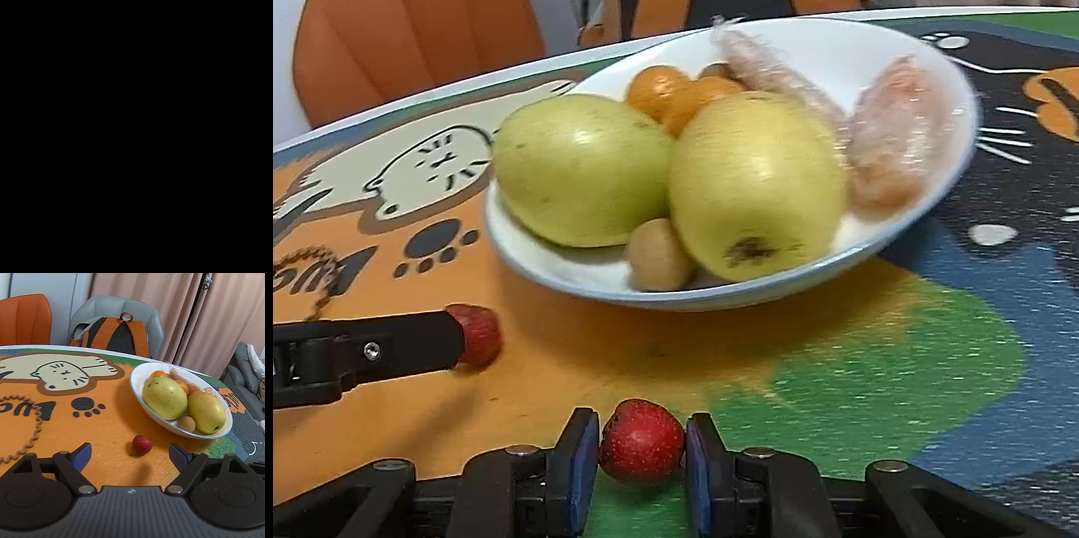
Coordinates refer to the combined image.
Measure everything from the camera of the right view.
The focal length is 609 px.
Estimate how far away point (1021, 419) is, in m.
0.149
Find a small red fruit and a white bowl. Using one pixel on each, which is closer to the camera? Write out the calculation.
Small red fruit: at (641, 439), depth ≈ 13.3 cm
White bowl: at (959, 122), depth ≈ 19.4 cm
Compare the depths: 13.3 < 19.4
Closer to the camera: small red fruit
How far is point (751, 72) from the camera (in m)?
0.260
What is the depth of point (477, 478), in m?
0.086
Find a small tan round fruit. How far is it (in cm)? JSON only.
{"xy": [659, 254], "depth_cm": 20.9}
